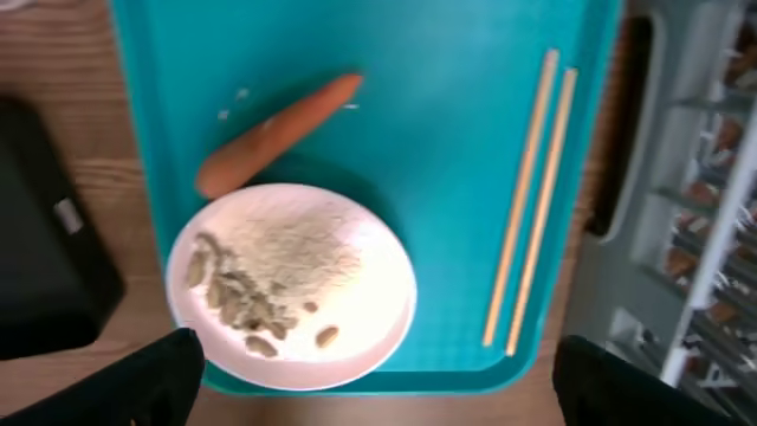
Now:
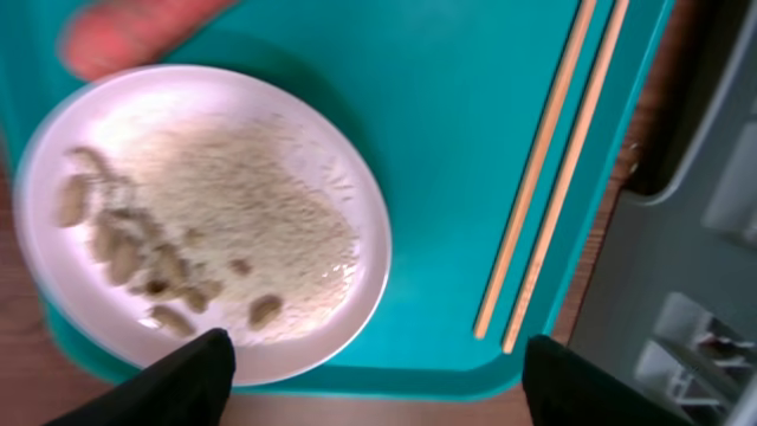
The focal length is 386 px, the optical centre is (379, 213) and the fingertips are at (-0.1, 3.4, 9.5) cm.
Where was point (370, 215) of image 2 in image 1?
[399, 265]
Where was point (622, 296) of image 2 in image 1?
[589, 309]
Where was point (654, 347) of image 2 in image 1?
[611, 347]
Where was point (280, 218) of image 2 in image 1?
[336, 271]
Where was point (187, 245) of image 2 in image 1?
[273, 294]
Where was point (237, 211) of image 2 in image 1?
[307, 269]
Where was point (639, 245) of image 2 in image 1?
[597, 272]
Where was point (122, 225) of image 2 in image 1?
[229, 283]
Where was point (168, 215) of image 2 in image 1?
[259, 275]
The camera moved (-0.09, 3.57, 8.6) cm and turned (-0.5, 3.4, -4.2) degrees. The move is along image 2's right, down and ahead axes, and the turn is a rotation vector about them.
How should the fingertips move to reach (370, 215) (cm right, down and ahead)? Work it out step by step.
Same point in image 1: (399, 265)
Lens distortion: small
Without the rotation = (399, 265) rotated by (0.5, -3.4, 4.2) degrees = (372, 262)
Parallax in y = 262 − 215 = 47 px
Pixels from centre = 262 − 213 = 49 px
Depth = (focal length × move down − pixels from centre × move ahead) ÷ parallax = (386 × 3.57 − 49 × 8.6) ÷ 47 = (1378.02 − 421.4) ÷ 47 = 956.62 ÷ 47 = 20.4 cm
Right of the camera = (x − centre x) × depth ÷ focal length = (370 − 379) × 20.4 ÷ 386 = -0.5 cm
Down from the camera = (y − centre y) × depth ÷ focal length = (215 − 213) × 20.4 ÷ 386 = 0.1 cm
From the fingertips = (right, down, depth) − fingertips = (-0.5, 0.1, 20.4) − (-0.1, 3.4, 9.5) = (-0.4, -3.3, 10.9) cm
Would the fingertips close on that exact spot? no
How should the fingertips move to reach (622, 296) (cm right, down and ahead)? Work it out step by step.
Same point in image 1: (589, 309)
Lens distortion: small
Without the rotation = (589, 309) rotated by (0.5, -3.4, 4.2) degrees = (553, 317)
Parallax in x = 553 − 622 = -69 px
Pixels from centre = 553 − 379 = 174 px
Depth = (focal length × move right − pixels from centre × move ahead) ÷ parallax = (386 × (-0.09) − 174 × 8.6) ÷ (-69) = (-34.74 − 1496.4) ÷ (-69) = -1531.14 ÷ (-69) = 22.2 cm
Right of the camera ≈ 14.2 cm
Down from the camera ≈ 4.8 cm
From the fingertips = (right, down, depth) − fingertips = (14.2, 4.8, 22.2) − (-0.1, 3.4, 9.5) = (14.3, 1.4, 12.7) cm
Would the fingertips close on that exact spot? no
